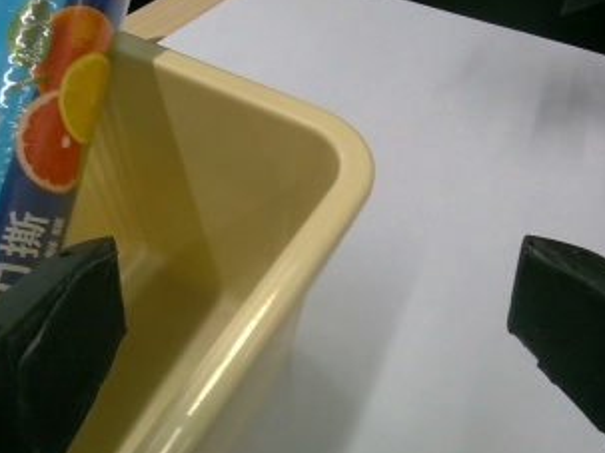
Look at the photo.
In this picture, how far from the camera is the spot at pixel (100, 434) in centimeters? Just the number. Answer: 22.0
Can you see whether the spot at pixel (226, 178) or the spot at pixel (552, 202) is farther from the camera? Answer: spot at pixel (552, 202)
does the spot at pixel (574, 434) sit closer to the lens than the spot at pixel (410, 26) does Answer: yes
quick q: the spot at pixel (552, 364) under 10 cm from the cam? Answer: yes
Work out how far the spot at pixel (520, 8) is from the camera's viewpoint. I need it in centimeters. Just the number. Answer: 57.8
